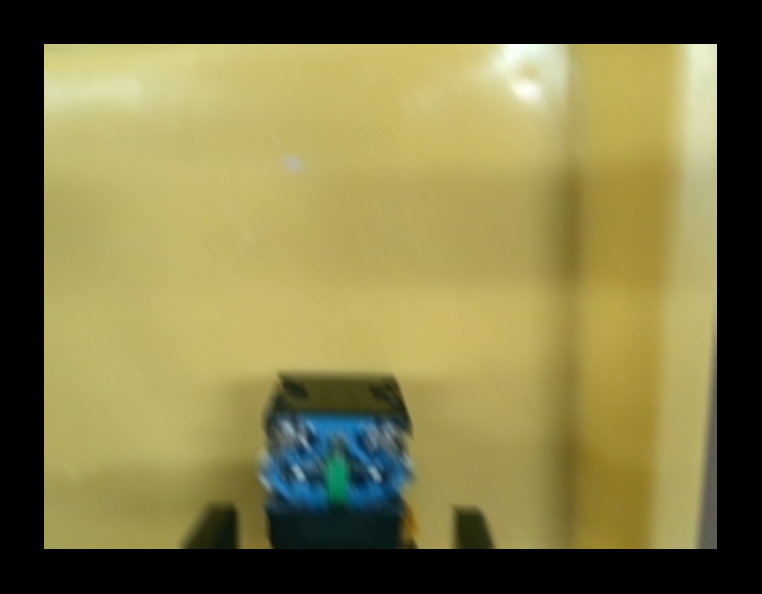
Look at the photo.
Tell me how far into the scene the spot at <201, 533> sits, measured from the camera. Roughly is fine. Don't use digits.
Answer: one hundred forty-one millimetres
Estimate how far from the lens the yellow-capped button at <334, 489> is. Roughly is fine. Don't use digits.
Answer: one hundred fifty millimetres
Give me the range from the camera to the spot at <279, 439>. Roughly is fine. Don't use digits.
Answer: one hundred fifty millimetres
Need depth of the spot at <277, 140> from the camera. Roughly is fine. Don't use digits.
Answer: one hundred fifty-eight millimetres
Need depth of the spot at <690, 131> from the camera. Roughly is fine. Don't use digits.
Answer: one hundred forty millimetres
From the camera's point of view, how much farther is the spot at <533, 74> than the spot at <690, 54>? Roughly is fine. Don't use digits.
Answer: twenty-five millimetres
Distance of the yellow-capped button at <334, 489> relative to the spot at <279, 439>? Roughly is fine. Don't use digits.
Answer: eighteen millimetres
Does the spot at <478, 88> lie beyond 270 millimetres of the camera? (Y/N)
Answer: N
